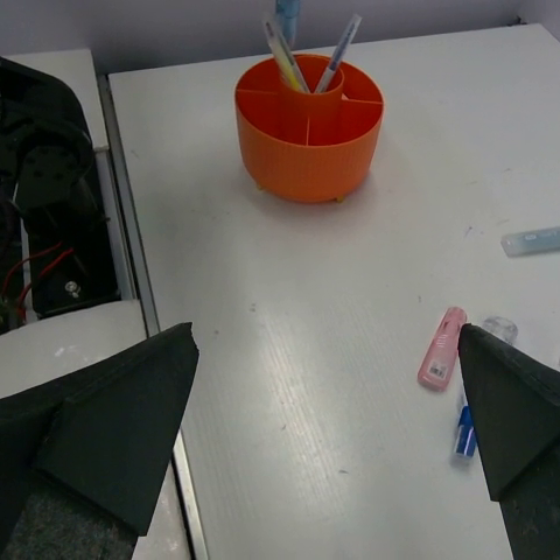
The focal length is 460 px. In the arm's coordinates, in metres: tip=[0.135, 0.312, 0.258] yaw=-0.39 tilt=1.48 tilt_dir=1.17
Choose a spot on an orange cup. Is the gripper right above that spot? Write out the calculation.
Orange cup: at (306, 142)
Where the gripper would land: (307, 484)
Error right in the picture ≈ -0.017 m
Error up in the picture ≈ 0.291 m
Picture right, in the arm's axes = (cos(yaw), sin(yaw)) = (cos(-0.39), sin(-0.39)) = (0.925, -0.380)
Picture up, in the arm's axes = (-sin(yaw), cos(yaw)) = (0.380, 0.925)
Move = error right * picture right + error up * picture up = -0.017 * (0.925, -0.380) + 0.291 * (0.380, 0.925) = (0.095, 0.276) m
Goal = tip + move = (0.135, 0.312) + (0.095, 0.276) = (0.230, 0.588) m
Length of the move = sqrt(0.095^2 + 0.276^2) = 0.292 m
Lined up (within 0.02 m)? 0.292 >= 0.02, so no
